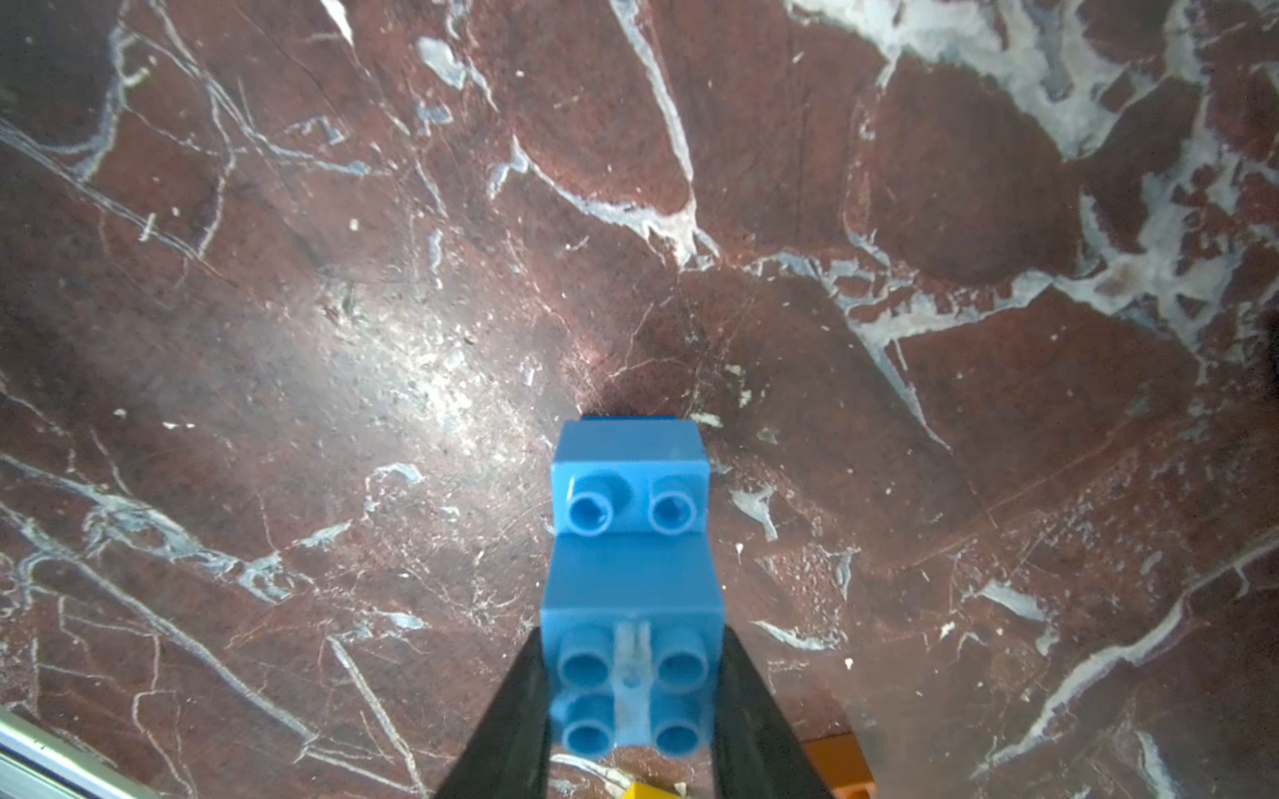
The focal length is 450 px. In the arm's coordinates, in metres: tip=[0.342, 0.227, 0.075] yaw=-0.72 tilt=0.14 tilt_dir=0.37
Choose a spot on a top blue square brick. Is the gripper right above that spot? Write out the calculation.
Top blue square brick: at (634, 588)
Going straight down, the gripper lands at: (632, 648)
Error right in the image: about -0.001 m
Error up in the image: about 0.022 m
Image right, in the arm's axes = (cos(yaw), sin(yaw)) = (cos(-0.72), sin(-0.72)) = (0.752, -0.659)
Image up, in the arm's axes = (-sin(yaw), cos(yaw)) = (0.659, 0.752)
Move = error right * image right + error up * image up = -0.001 * (0.752, -0.659) + 0.022 * (0.659, 0.752) = (0.014, 0.017) m
Target = tip + move = (0.342, 0.227) + (0.014, 0.017) = (0.356, 0.244) m
Length of the move = sqrt(0.014^2 + 0.017^2) = 0.022 m
Lined up (within 0.02 m)? 0.022 >= 0.02, so no
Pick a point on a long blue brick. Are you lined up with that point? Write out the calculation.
Long blue brick: at (631, 477)
Going straight down, the gripper lands at: (632, 648)
Error right in the image: about 0.000 m
Error up in the image: about 0.035 m
Image right, in the arm's axes = (cos(yaw), sin(yaw)) = (cos(-0.72), sin(-0.72)) = (0.752, -0.659)
Image up, in the arm's axes = (-sin(yaw), cos(yaw)) = (0.659, 0.752)
Move = error right * image right + error up * image up = 0.000 * (0.752, -0.659) + 0.035 * (0.659, 0.752) = (0.023, 0.026) m
Target = tip + move = (0.342, 0.227) + (0.023, 0.026) = (0.365, 0.253) m
Length of the move = sqrt(0.023^2 + 0.026^2) = 0.035 m
Lined up (within 0.02 m)? 0.035 >= 0.02, so no
